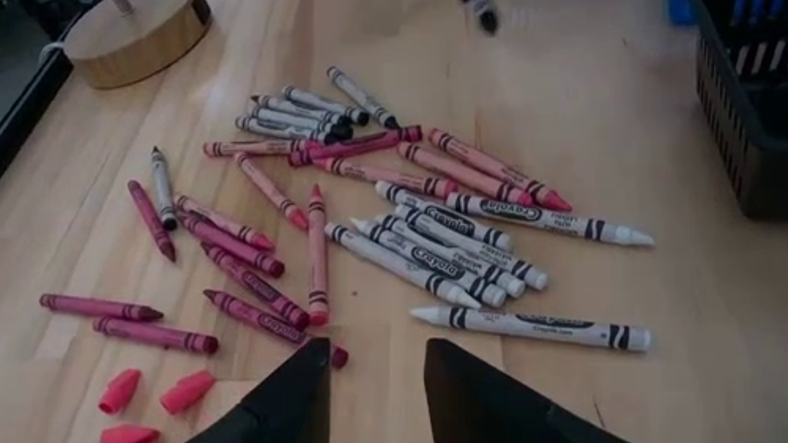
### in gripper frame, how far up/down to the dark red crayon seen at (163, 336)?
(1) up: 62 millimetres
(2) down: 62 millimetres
2

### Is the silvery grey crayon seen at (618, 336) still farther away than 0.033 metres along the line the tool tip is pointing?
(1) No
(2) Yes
2

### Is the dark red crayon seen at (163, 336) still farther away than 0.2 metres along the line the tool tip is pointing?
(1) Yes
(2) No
2

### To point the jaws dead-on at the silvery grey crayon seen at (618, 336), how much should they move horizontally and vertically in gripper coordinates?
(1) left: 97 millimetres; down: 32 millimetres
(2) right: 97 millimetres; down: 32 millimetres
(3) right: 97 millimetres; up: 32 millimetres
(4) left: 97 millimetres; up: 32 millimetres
2

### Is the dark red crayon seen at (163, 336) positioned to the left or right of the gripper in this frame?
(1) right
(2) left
2

